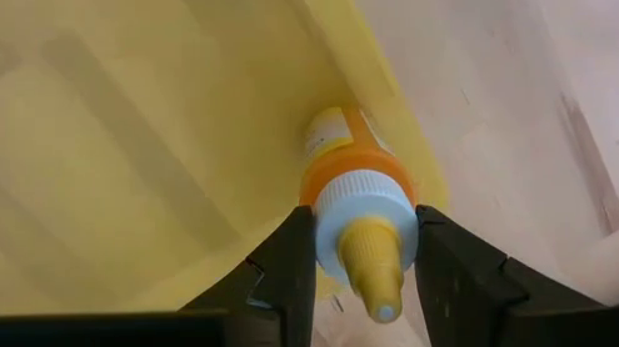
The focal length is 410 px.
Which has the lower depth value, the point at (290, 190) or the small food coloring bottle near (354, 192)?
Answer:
the small food coloring bottle near (354, 192)
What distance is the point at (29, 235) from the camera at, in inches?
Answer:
8 inches
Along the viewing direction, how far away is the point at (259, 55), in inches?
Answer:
7 inches
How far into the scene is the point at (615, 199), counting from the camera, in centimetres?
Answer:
21 centimetres
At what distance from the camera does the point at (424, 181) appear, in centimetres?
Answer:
20 centimetres
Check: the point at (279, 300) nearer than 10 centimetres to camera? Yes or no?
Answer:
yes
